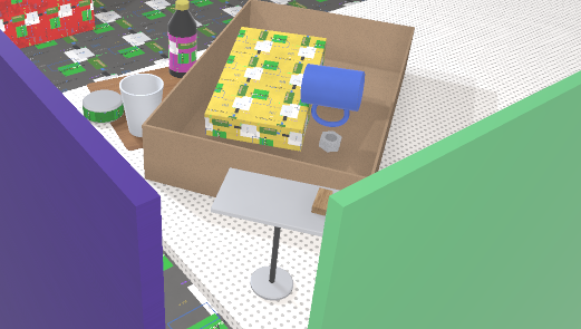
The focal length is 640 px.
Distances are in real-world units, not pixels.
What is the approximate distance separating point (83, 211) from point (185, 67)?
94.0cm

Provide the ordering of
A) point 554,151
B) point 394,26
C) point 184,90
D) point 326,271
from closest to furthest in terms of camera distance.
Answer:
point 326,271, point 554,151, point 184,90, point 394,26

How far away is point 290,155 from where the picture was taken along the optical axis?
4.086 feet

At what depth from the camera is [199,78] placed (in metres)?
1.303

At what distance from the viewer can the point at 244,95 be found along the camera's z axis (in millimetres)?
1236

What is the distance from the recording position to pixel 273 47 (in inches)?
52.90

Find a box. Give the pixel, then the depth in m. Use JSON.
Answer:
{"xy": [264, 89], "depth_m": 1.250}

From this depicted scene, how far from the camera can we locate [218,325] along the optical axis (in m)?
2.032

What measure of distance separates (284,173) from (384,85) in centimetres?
53.2

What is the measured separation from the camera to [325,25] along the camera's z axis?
1.533 m

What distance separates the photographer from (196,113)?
1.335 meters

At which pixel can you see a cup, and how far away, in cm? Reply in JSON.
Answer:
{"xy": [139, 103], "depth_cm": 119.1}

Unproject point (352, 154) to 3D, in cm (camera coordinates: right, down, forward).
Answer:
(12.1, -2.0, 126.7)

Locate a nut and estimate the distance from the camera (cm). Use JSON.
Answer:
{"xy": [330, 141], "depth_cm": 126.8}

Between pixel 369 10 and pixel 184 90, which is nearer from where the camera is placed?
pixel 184 90

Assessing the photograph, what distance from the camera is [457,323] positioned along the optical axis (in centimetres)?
105.3

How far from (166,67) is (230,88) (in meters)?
0.305

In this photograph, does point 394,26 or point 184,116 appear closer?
point 184,116

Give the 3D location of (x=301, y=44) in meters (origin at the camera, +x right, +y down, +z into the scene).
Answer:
(0.024, -0.257, 1.355)

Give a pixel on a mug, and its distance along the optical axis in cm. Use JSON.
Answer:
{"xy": [331, 90], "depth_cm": 116.5}

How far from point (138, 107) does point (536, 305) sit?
873 mm
